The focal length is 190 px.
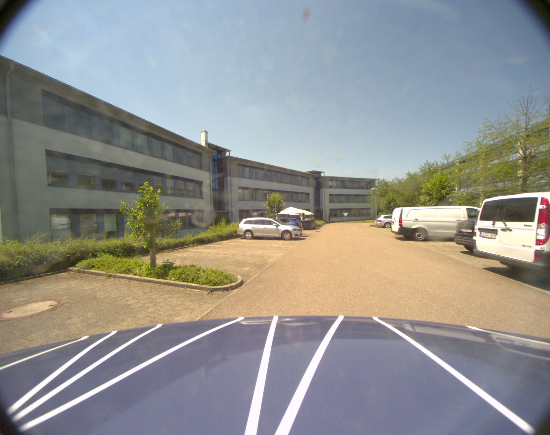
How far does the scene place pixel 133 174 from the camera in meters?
14.9

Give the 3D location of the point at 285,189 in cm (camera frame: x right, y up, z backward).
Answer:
(171, 525, -3378)

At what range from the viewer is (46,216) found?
413 inches

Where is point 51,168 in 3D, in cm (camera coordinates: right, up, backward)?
(-1260, 283, -1082)

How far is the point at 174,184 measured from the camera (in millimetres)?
18423

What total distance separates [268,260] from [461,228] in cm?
710

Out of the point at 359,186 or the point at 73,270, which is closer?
the point at 73,270

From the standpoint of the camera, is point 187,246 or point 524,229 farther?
point 187,246

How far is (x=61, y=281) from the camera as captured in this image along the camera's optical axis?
16.3ft

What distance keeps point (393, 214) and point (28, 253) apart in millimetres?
15682

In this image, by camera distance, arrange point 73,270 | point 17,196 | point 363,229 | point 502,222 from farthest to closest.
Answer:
1. point 363,229
2. point 17,196
3. point 73,270
4. point 502,222

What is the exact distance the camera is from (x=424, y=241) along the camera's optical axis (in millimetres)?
11166

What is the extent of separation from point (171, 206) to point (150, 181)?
2.85 metres

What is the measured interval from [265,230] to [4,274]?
997 cm

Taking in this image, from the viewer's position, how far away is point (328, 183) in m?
42.1

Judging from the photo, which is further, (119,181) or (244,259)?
(119,181)

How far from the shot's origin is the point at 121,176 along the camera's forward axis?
46.5 feet

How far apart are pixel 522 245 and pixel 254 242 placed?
35.7 ft

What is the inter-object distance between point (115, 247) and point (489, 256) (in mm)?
10926

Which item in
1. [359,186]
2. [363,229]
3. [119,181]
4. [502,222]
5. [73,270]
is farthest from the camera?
[359,186]

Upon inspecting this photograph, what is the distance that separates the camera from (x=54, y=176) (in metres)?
11.0

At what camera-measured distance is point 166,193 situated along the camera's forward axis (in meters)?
17.6

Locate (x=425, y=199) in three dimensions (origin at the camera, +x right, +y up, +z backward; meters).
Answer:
(9.70, 1.28, -12.50)
